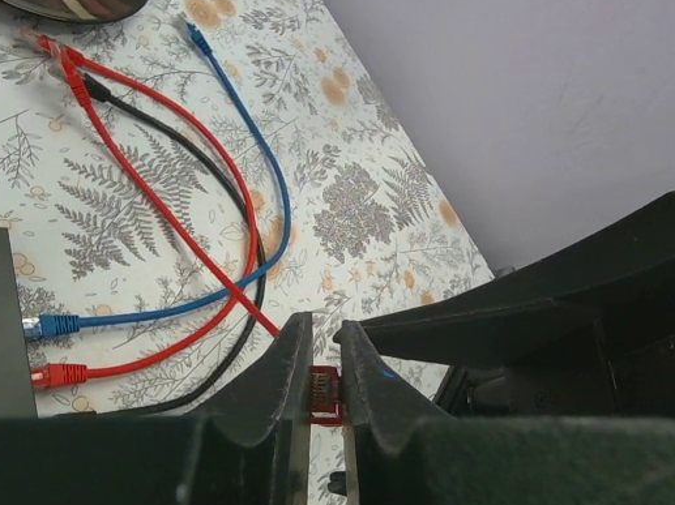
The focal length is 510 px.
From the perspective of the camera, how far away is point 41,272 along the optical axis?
316 mm

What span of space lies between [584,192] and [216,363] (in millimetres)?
563

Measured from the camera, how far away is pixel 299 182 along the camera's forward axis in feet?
1.738

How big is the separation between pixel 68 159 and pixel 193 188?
9.9 cm

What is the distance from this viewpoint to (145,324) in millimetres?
352

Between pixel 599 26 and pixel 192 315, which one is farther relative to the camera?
pixel 599 26

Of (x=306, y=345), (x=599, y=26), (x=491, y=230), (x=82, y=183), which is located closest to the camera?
(x=306, y=345)

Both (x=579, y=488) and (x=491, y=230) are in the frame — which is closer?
(x=579, y=488)

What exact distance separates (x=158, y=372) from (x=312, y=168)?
286 mm

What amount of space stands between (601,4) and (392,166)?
0.305 metres

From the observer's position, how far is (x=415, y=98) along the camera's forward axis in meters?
0.751

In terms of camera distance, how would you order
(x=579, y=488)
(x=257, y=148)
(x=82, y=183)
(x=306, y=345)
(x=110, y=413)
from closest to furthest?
(x=579, y=488)
(x=306, y=345)
(x=110, y=413)
(x=82, y=183)
(x=257, y=148)

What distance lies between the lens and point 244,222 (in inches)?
17.86

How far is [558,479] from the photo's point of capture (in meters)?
0.031

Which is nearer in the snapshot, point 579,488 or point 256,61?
point 579,488

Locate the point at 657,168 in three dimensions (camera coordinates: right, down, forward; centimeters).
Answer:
(40.5, -10.6, 65.0)

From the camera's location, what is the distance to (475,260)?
749 mm

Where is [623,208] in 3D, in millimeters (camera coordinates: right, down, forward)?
(384, -59, 689)

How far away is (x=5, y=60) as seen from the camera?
0.353 meters

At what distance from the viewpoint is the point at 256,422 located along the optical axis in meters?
0.074

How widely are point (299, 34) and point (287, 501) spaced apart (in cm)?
64.1

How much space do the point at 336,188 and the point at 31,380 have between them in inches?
14.50

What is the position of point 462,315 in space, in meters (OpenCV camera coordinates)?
(0.042, 0.021, 0.172)
